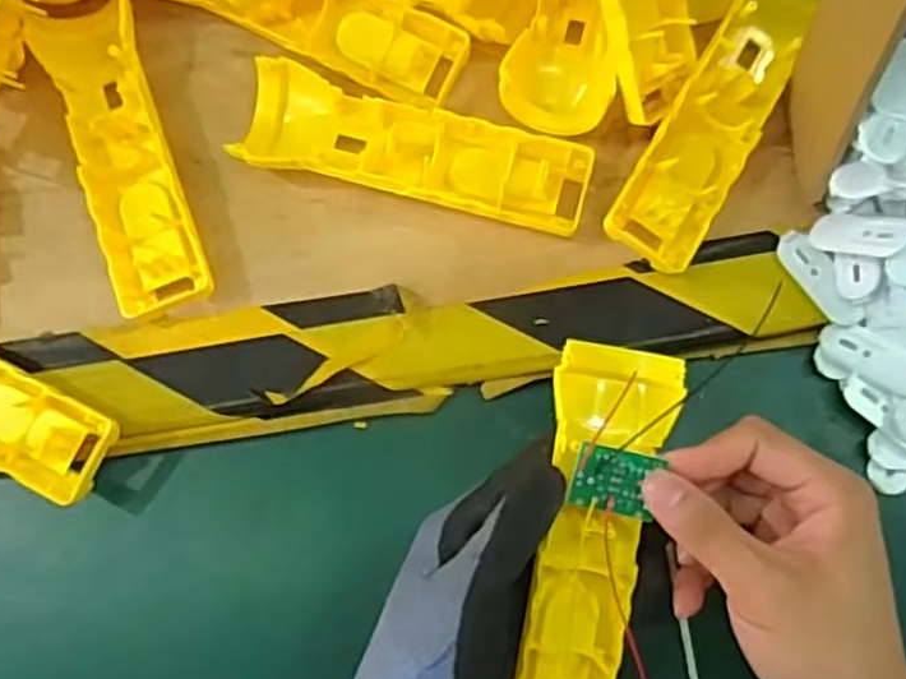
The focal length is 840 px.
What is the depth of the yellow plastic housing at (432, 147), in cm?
38.3
